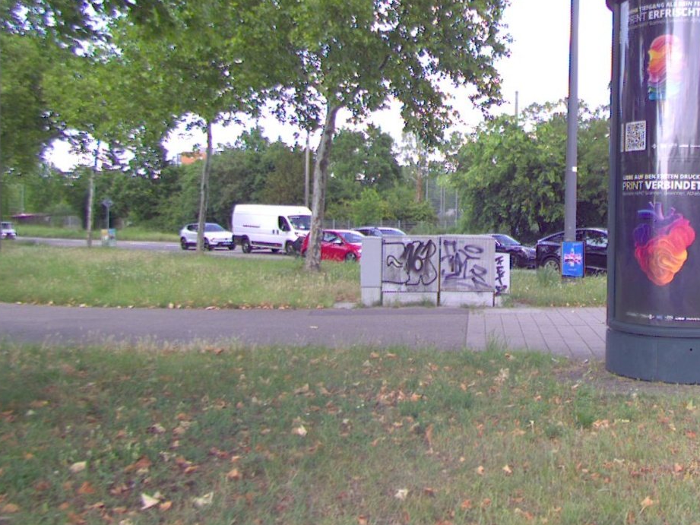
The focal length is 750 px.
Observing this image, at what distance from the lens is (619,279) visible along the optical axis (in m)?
7.93

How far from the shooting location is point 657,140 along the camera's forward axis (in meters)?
7.39

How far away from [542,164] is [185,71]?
28.0 metres

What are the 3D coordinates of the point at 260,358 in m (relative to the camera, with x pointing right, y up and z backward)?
(-0.97, -1.05, -8.87)

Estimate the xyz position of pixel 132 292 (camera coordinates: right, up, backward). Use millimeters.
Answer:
(-4435, -599, -16941)

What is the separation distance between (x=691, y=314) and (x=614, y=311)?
931mm

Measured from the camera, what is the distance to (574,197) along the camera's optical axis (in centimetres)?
1898

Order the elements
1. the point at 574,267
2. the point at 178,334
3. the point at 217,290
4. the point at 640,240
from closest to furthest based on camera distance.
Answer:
the point at 640,240 → the point at 178,334 → the point at 217,290 → the point at 574,267

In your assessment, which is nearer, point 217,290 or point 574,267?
point 217,290

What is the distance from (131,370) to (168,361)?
0.47m

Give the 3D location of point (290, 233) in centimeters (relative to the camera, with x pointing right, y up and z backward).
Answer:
(-286, 141, -3912)

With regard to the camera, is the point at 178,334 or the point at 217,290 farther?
the point at 217,290

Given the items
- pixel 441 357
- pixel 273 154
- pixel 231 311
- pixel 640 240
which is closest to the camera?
pixel 640 240

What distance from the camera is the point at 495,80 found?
62.1 feet

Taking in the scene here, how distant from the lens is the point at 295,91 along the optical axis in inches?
1029

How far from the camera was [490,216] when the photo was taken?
48983 mm

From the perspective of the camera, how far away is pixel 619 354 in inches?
311

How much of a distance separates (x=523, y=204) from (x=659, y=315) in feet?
130

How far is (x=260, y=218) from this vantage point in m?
41.2

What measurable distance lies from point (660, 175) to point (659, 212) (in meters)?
0.37

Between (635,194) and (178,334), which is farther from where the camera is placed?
(178,334)

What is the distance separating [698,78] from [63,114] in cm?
3354

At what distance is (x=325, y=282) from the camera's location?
64.0 ft
